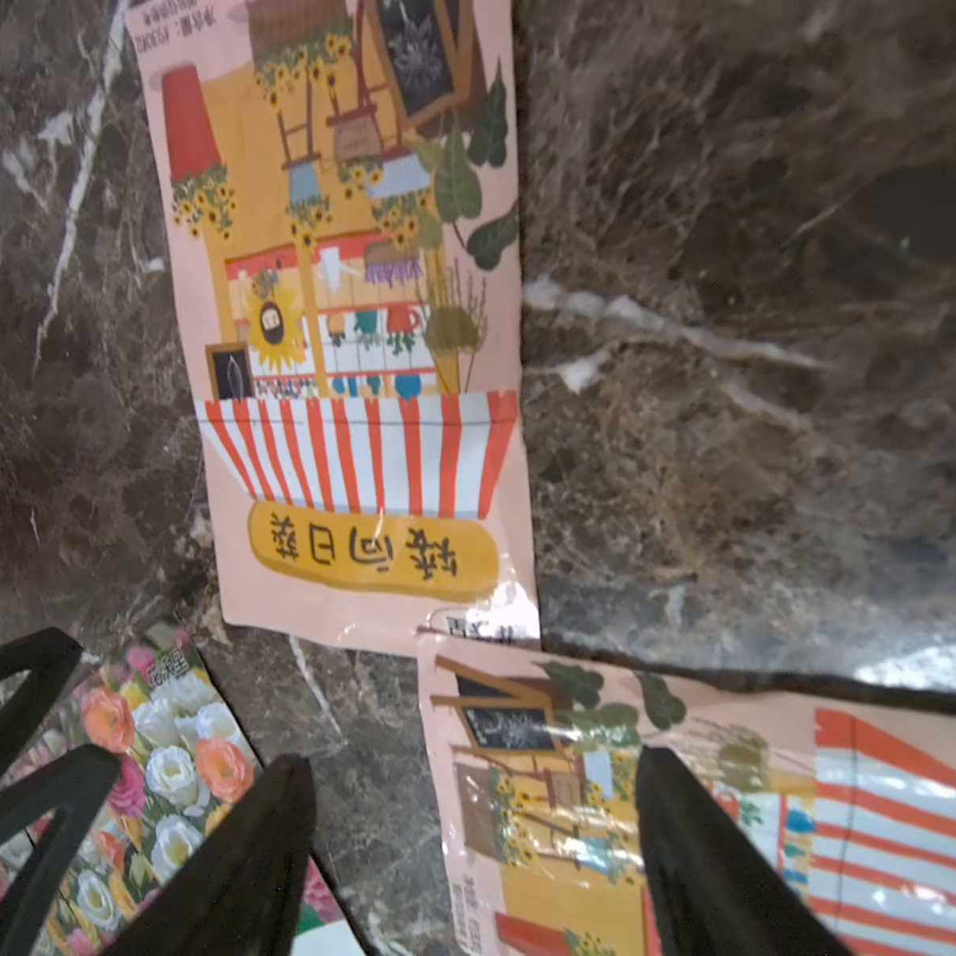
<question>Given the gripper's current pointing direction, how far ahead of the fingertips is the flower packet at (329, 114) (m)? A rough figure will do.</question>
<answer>roughly 0.09 m</answer>
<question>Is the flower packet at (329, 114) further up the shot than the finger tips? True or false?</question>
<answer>true</answer>
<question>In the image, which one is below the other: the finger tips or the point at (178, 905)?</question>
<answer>the point at (178, 905)</answer>
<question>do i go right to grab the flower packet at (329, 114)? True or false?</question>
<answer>false</answer>
